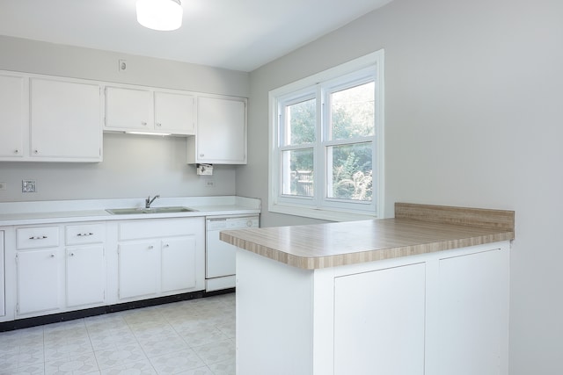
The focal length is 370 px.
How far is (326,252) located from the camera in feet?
4.38

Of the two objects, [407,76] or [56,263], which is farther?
[56,263]

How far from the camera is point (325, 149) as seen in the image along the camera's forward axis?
3273mm

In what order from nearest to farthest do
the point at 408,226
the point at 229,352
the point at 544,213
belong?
1. the point at 544,213
2. the point at 408,226
3. the point at 229,352

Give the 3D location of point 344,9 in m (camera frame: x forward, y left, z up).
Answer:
(2.70, -0.46, 1.30)

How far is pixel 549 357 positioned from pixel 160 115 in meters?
3.70

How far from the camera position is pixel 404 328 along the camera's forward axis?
4.93ft

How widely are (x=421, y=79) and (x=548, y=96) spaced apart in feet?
2.47

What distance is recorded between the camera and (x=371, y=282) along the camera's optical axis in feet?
4.63

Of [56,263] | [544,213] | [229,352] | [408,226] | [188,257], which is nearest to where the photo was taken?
[544,213]

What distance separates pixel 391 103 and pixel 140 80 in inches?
103

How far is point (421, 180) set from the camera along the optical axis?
7.70 ft

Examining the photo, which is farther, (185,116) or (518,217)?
(185,116)

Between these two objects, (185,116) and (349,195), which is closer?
(349,195)

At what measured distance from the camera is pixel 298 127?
12.2ft

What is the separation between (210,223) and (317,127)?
154 centimetres

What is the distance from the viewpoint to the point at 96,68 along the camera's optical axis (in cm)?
362

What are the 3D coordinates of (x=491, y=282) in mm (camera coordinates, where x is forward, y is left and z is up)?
(1809, -1024, -464)

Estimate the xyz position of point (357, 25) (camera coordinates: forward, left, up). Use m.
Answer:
(2.84, -0.58, 1.24)

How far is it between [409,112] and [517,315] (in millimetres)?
1312

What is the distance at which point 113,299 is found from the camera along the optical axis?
345 centimetres

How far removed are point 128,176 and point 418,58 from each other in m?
3.12

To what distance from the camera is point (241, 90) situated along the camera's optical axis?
4426mm
